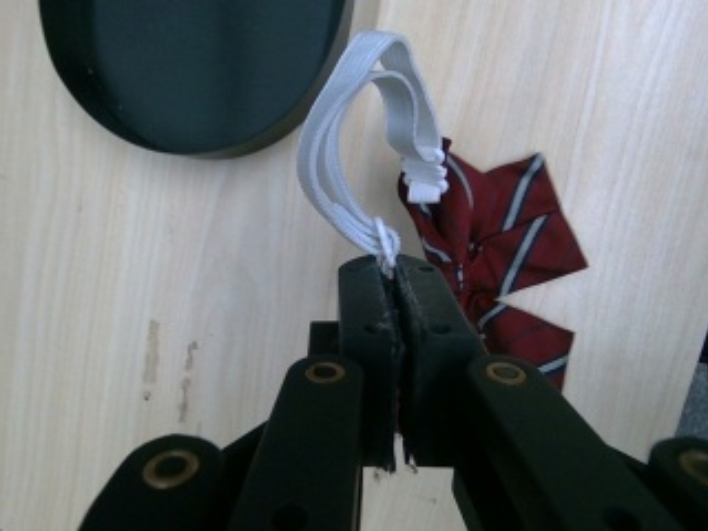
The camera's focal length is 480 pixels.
- Is the spot at x=306, y=388 or is the spot at x=158, y=113 the farther one from the camera?
[A] the spot at x=306, y=388 [B] the spot at x=158, y=113
- B
- In this photo, does the spot at x=173, y=370 lie less than 600 millimeters from the point the shot was taken from?
[A] No [B] Yes
- B
- Find the depth of the spot at x=102, y=54.
[A] 258 millimeters [B] 713 millimeters [C] 429 millimeters
- A
- So how far away from us is the spot at x=78, y=47 in this picture?
[A] 251 millimeters [B] 131 millimeters [C] 481 millimeters
- A
- camera to the spot at x=536, y=171 distance pls
[A] 397 millimeters [B] 238 millimeters
- B
- Does the spot at x=618, y=160 fall at a range of less than 160 millimeters from the camera?
[A] Yes [B] No
- B
